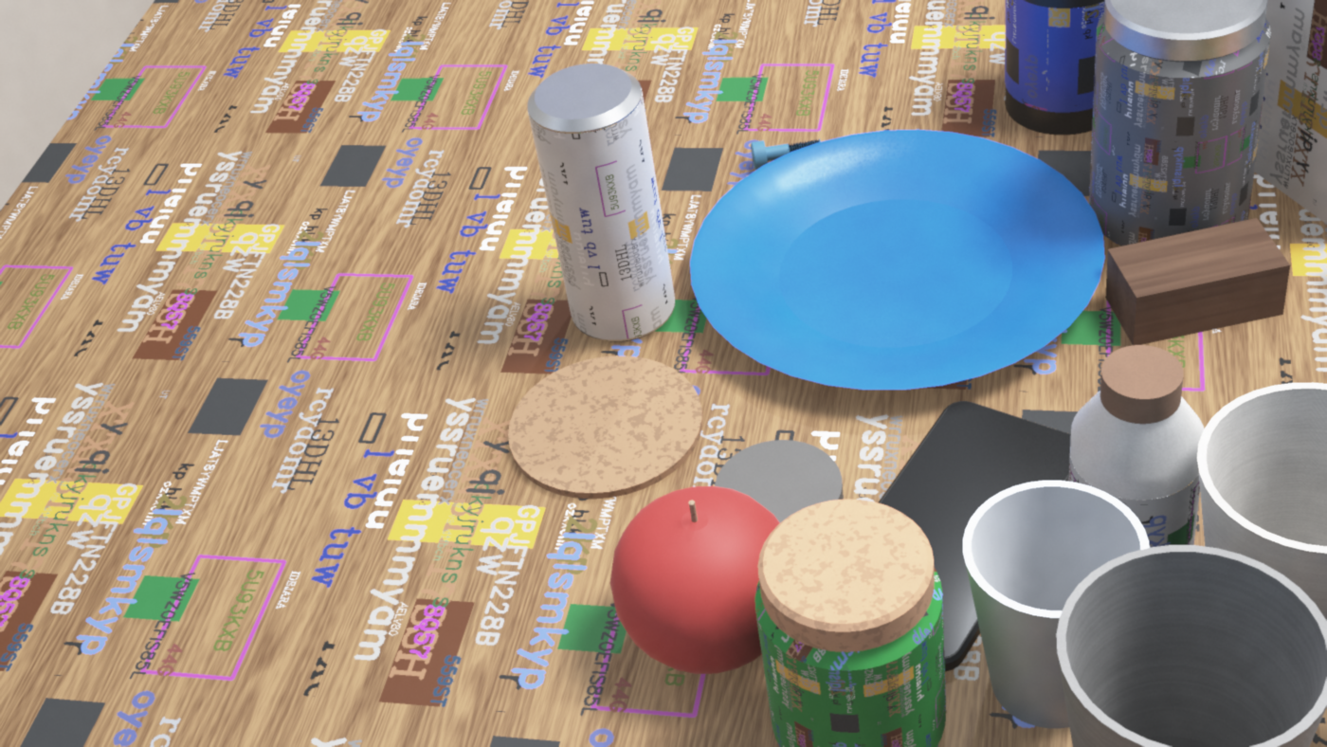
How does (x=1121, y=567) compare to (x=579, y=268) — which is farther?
(x=579, y=268)

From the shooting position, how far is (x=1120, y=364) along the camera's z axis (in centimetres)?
67.3

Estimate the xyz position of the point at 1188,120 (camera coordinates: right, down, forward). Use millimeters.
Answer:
(241, -116, 815)

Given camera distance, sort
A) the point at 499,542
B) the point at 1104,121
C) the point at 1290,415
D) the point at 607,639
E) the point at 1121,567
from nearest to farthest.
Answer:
the point at 1121,567
the point at 1290,415
the point at 607,639
the point at 499,542
the point at 1104,121

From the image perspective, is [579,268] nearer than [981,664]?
No

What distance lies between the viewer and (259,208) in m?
1.008

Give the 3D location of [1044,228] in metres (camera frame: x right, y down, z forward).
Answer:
(0.191, -0.072, 0.889)

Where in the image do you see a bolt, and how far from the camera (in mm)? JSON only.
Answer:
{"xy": [773, 152], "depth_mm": 968}

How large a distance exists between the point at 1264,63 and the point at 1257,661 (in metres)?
0.324

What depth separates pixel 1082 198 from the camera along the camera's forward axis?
893 millimetres

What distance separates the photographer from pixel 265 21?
3.819 feet

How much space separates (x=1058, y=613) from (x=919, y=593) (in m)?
0.051

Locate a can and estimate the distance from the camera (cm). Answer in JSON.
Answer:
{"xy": [603, 200], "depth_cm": 82.0}

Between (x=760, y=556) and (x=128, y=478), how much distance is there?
1.194ft

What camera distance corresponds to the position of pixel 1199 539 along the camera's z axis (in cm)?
74.4

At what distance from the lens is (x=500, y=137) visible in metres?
1.030

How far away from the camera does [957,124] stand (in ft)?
3.223

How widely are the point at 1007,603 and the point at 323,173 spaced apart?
0.544 m

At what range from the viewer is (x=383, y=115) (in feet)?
3.488
